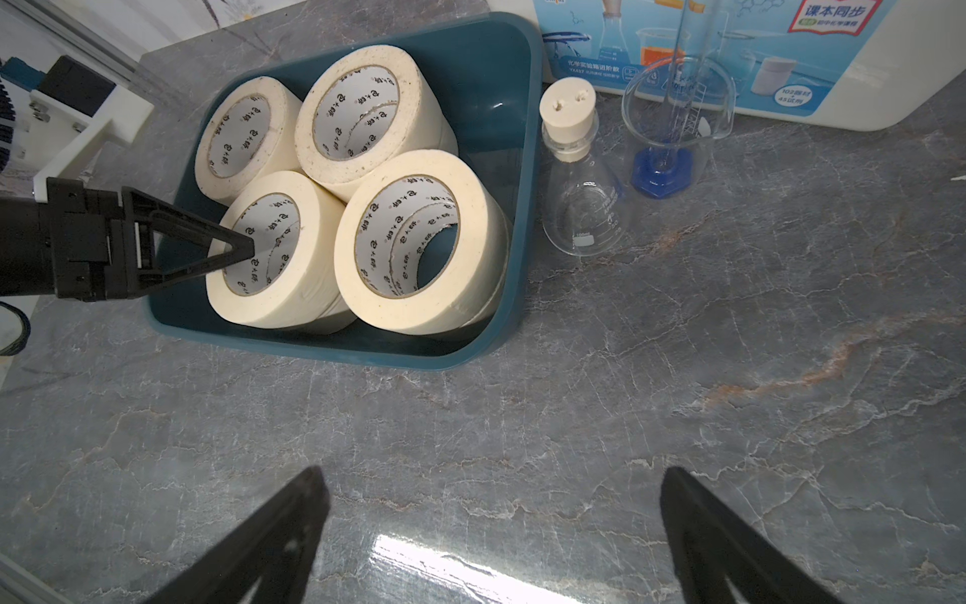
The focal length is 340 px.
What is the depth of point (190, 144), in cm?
49.9
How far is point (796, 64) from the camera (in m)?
0.194
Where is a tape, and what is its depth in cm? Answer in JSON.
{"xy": [370, 114], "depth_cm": 31.5}
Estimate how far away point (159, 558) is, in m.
0.324
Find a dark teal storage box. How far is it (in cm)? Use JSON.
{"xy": [478, 57], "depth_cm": 28.0}
